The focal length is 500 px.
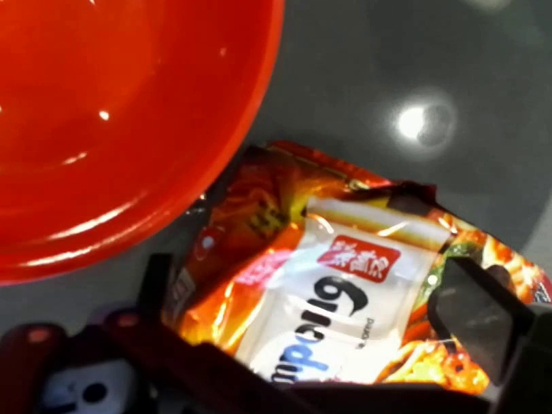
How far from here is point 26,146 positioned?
6.02 inches

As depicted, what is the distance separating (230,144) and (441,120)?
122 mm

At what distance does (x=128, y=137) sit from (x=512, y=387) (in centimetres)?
12.3

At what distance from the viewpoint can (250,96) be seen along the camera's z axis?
12.8 centimetres

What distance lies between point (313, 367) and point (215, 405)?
0.317 feet

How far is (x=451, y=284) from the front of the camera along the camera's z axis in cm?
16.2

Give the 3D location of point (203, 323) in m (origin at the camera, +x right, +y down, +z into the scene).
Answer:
(-0.023, 0.037, 0.156)

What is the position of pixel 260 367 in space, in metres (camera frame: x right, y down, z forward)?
(-0.005, 0.054, 0.165)

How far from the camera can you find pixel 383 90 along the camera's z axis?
204 millimetres

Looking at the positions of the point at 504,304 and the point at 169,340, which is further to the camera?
the point at 504,304

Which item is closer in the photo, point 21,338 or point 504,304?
point 21,338

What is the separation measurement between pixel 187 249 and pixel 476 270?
97 mm

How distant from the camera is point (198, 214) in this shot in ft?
0.606

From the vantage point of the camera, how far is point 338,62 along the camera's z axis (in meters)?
0.193

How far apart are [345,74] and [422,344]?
103 mm

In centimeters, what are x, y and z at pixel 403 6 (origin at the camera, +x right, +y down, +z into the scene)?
(4.8, -7.6, 19.9)

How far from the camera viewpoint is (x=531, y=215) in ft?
0.829

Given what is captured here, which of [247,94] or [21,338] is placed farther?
[247,94]

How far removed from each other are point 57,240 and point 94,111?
0.052 m

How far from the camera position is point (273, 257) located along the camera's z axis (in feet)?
0.497

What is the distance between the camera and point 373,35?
0.196 metres

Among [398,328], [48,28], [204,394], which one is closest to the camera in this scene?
[204,394]

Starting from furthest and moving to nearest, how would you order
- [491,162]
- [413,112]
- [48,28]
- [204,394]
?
1. [491,162]
2. [413,112]
3. [48,28]
4. [204,394]
